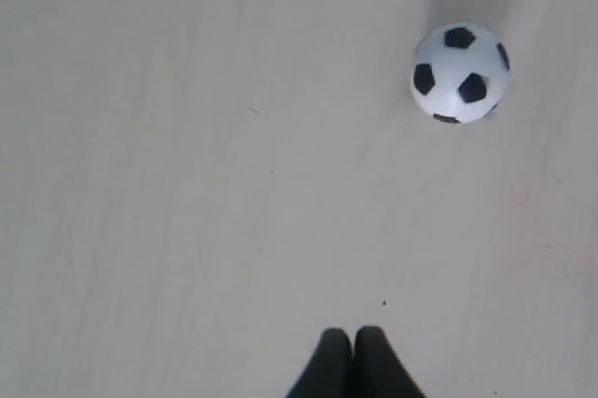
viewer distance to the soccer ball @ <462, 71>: 18.4 centimeters.
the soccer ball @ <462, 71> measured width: 3.4 centimeters.
